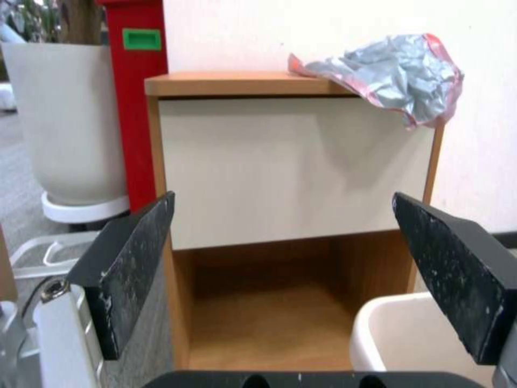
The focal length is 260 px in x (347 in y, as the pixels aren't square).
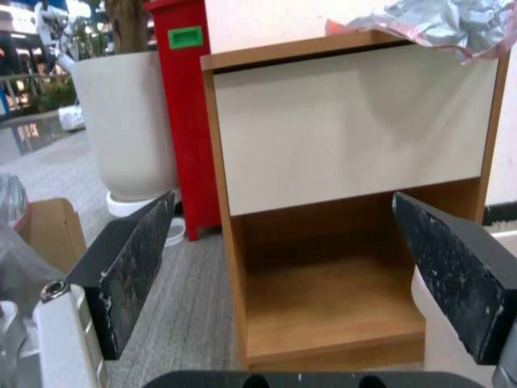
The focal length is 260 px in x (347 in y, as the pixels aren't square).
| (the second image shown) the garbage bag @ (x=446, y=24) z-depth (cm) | 28.4 |
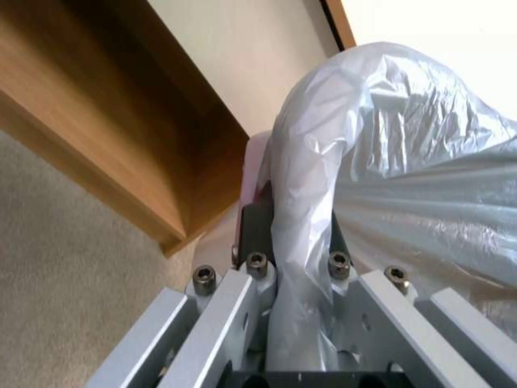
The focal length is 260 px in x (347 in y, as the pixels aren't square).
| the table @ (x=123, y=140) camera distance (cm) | 45.8 |
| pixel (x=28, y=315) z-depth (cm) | 32.9 |
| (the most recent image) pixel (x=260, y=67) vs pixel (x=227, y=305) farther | pixel (x=260, y=67) |
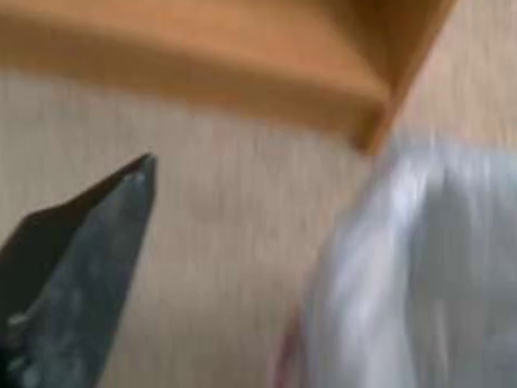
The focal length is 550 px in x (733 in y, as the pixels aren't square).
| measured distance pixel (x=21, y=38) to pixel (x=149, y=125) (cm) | 10.6 |
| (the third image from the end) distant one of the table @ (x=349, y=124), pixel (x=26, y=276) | pixel (x=26, y=276) |
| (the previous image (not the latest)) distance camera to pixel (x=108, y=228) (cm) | 44.9 |
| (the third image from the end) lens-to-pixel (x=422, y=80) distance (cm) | 33.2 |
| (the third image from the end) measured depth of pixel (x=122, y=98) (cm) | 86.9 |
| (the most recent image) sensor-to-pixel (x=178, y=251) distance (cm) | 43.0 |
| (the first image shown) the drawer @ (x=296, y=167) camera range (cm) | 33.9 |
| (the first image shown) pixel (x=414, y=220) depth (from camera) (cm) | 10.6 |
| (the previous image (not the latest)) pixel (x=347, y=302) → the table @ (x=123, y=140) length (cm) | 46.4 |
